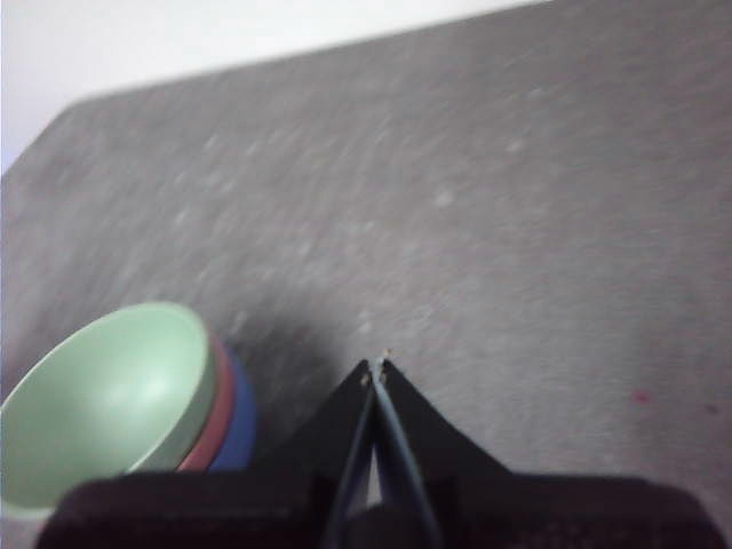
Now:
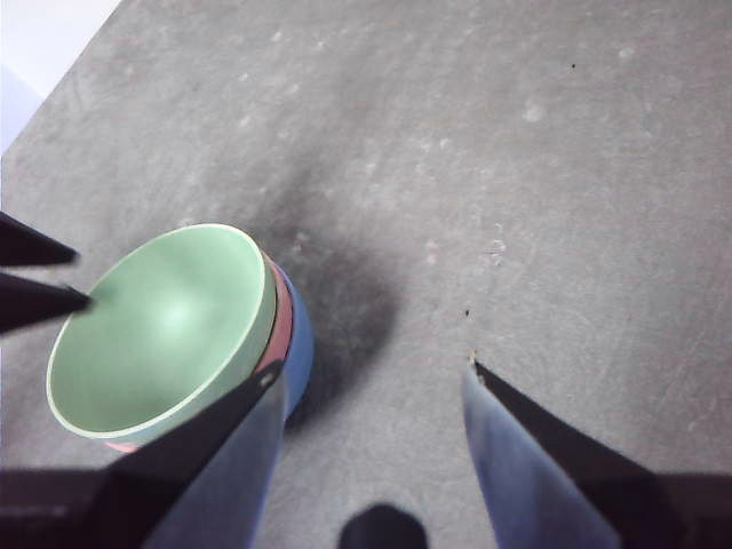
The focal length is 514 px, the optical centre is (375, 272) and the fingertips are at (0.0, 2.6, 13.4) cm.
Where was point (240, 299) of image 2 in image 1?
[179, 378]
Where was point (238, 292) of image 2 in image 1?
[177, 372]
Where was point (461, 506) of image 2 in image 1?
out of view
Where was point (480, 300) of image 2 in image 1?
[413, 360]
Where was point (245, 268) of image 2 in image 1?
[184, 349]
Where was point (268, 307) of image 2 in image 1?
[207, 384]
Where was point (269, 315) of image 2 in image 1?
[209, 391]
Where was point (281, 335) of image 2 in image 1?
[223, 409]
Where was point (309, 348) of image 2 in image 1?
[252, 420]
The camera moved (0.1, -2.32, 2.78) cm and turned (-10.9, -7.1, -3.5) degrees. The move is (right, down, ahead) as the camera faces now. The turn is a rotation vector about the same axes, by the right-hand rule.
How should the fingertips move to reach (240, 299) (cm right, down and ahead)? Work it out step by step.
Match in image 1: (179, 378)
Lens distortion: small
With the camera's turn undone = (179, 378) rotated by (10.9, 7.1, 3.5) degrees = (249, 267)
Parallax in y = 267 - 299 = -32 px
Pixels from centre = 267 - 272 = -5 px
Depth = (focal length × move down - pixels from centre × move ahead) / parallax = (514 × (-2.32) - (-5) × 2.78) / (-32) = (-1192.48 - (-13.9)) / (-32) = -1178.58 / (-32) = 36.8 cm
Right of the camera = (x - centre x) × depth / focal length = (240 - 375) × 36.8 / 514 = -9.7 cm
Down from the camera = (y - centre y) × depth / focal length = (299 - 272) × 36.8 / 514 = 1.9 cm
Offset = (right, down, depth) - fingertips = (-9.7, 1.9, 36.8) - (0.0, 2.6, 13.4) = (-9.7, -0.7, 23.4) cm
Would the fingertips close on that exact spot? no
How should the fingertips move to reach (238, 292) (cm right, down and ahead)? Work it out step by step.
Match in image 1: (177, 372)
Lens distortion: small
With the camera's turn undone = (177, 372) rotated by (10.9, 7.1, 3.5) degrees = (247, 261)
Parallax in y = 261 - 292 = -31 px
Pixels from centre = 261 - 272 = -11 px
Depth = (focal length × move down - pixels from centre × move ahead) / parallax = (514 × (-2.32) - (-11) × 2.78) / (-31) = (-1192.48 - (-30.58)) / (-31) = -1161.9 / (-31) = 37.5 cm
Right of the camera = (x - centre x) × depth / focal length = (238 - 375) × 37.5 / 514 = -10.0 cm
Down from the camera = (y - centre y) × depth / focal length = (292 - 272) × 37.5 / 514 = 1.5 cm
Offset = (right, down, depth) - fingertips = (-10.0, 1.5, 37.5) - (0.0, 2.6, 13.4) = (-10.0, -1.1, 24.1) cm
Would the fingertips close on that exact spot? no
